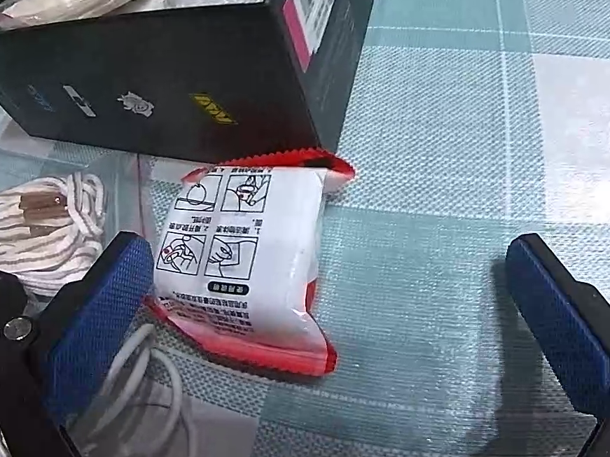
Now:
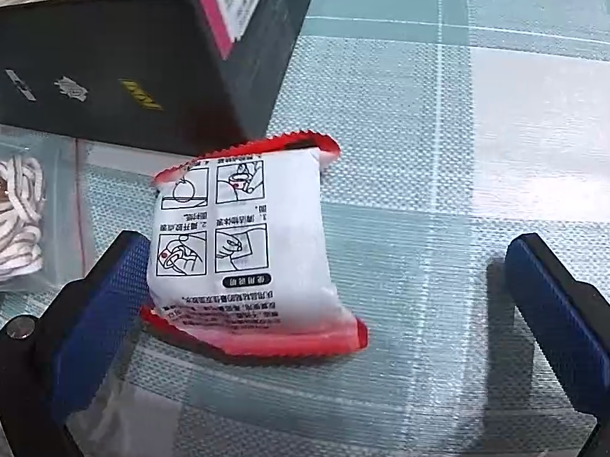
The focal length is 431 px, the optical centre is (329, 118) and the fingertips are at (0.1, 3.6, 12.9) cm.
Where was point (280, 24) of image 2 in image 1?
[348, 35]
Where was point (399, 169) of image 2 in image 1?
[473, 177]
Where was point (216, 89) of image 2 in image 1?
[295, 102]
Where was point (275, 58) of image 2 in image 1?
[344, 69]
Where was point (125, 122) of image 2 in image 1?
[194, 136]
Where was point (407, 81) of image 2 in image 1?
[474, 89]
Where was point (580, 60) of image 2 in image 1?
out of view
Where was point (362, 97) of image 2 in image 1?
[431, 107]
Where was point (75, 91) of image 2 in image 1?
[141, 106]
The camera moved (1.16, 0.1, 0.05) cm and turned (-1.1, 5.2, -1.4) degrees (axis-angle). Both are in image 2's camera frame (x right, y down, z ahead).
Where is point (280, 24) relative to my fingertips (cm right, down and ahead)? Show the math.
Same point in image 1: (348, 35)
Lens distortion: small
With the camera's turn undone = (348, 35) rotated by (1.1, -5.2, 1.4) degrees = (311, 26)
Disparity in x = 311 - 280 = 31 px
Pixels from centre = 311 - 329 = -18 px
Depth = (focal length × move right - pixels from centre × move ahead) / disparity = (431 × 1.16 - (-18) × 0.05) / 31 = (499.96 - (-0.9)) / 31 = 500.86 / 31 = 16.2 cm
Right of the camera = (x - centre x) × depth / focal length = (280 - 329) × 16.2 / 431 = -1.8 cm
Down from the camera = (y - centre y) × depth / focal length = (24 - 118) × 16.2 / 431 = -3.5 cm
Offset = (right, down, depth) - fingertips = (-1.8, -3.5, 16.2) - (0.1, 3.6, 12.9) = (-1.9, -7.1, 3.3) cm
Between the fingers? no
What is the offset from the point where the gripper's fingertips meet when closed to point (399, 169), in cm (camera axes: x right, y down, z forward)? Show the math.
Same point in image 1: (473, 177)
Lens distortion: too large to triangulate
Depth by eye ≈ 14.3 cm
Right of the camera = (x - centre x) × depth / focal length = (399 - 329) × 14.3 / 431 = 2.3 cm
Down from the camera = (y - centre y) × depth / focal length = (169 - 118) × 14.3 / 431 = 1.7 cm
Offset = (right, down, depth) - fingertips = (2.3, 1.7, 14.3) - (0.1, 3.6, 12.9) = (2.2, -1.9, 1.4) cm
Between the fingers? no
